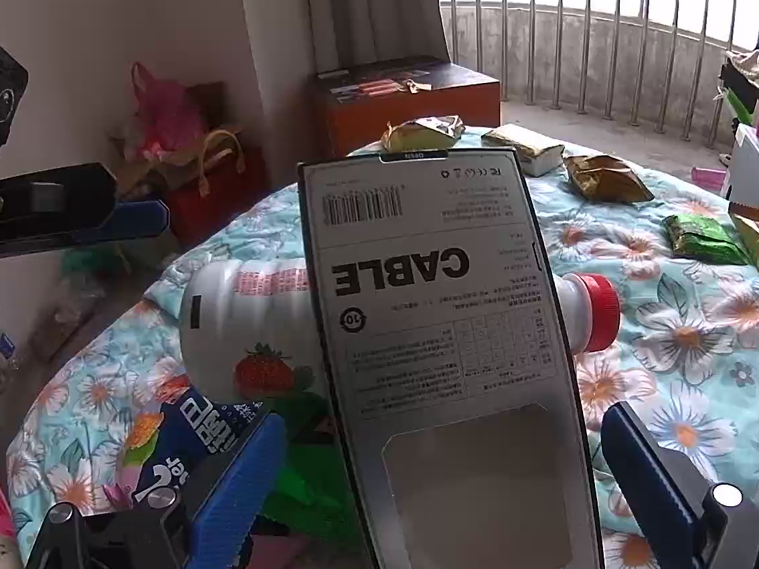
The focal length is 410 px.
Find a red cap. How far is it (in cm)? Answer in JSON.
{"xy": [603, 294], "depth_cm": 19.2}
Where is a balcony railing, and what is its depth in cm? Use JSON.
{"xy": [618, 49], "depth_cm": 174.6}
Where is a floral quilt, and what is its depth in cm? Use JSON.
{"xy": [751, 376], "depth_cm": 20.4}
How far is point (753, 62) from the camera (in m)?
1.018
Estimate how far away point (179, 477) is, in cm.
17.3
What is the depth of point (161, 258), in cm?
117.7
